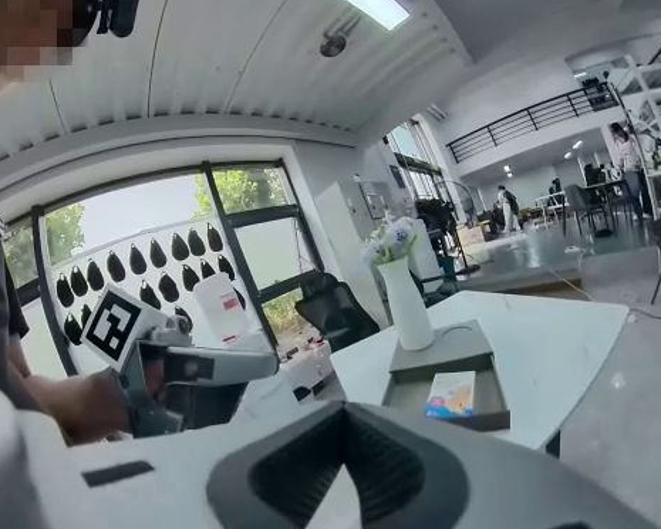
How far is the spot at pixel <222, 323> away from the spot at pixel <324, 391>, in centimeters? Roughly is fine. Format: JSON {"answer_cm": 113}
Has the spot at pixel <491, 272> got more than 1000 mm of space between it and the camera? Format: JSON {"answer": true}
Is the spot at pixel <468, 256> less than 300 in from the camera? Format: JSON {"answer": true}
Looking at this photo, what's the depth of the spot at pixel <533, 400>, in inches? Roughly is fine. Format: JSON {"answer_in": 9}
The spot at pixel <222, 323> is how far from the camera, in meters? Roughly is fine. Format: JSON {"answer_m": 1.37}
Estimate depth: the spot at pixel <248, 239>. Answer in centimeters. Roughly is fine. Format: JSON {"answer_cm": 220}
